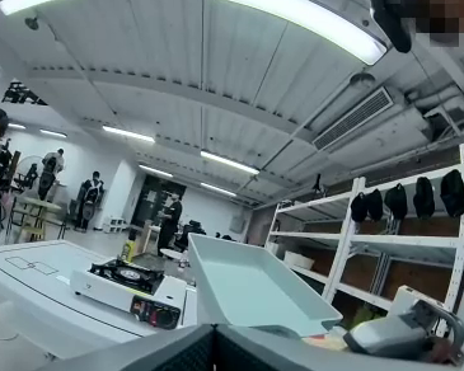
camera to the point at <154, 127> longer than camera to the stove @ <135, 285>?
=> yes
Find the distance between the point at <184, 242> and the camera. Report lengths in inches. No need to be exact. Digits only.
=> 196
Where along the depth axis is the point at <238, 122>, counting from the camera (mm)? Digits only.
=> 3249
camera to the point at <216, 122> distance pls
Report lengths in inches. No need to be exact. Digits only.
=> 135
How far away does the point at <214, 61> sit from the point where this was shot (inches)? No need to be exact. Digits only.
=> 86
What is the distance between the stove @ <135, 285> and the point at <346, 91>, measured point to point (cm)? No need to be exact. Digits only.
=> 251
